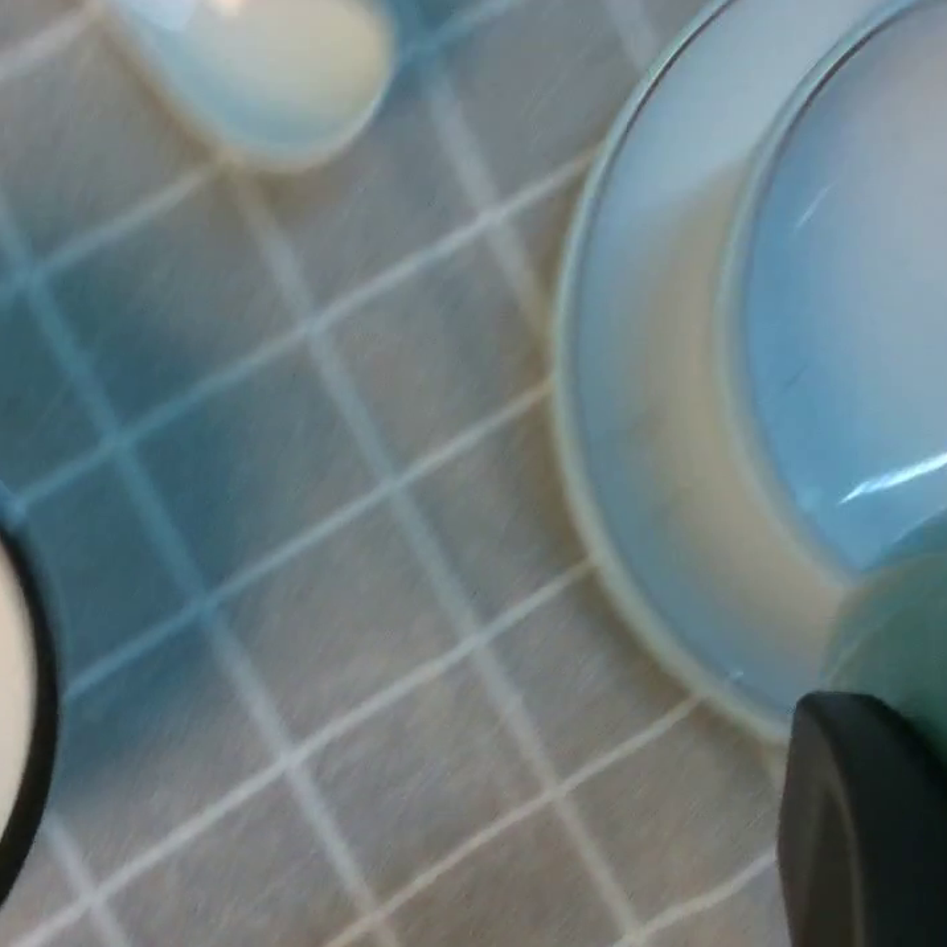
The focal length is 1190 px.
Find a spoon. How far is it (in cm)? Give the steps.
Location: (269, 62)
Opposite edges: (155, 83), (389, 83)
Apparent size = 389 - 155 = 234 px
True size ~ 4.8 cm
Depth = focal length * true size / apparent size = 1190 * 4.8 / 234 = 24.4 cm
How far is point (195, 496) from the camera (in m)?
0.250
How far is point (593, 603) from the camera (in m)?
0.268
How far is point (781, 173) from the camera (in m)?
0.257
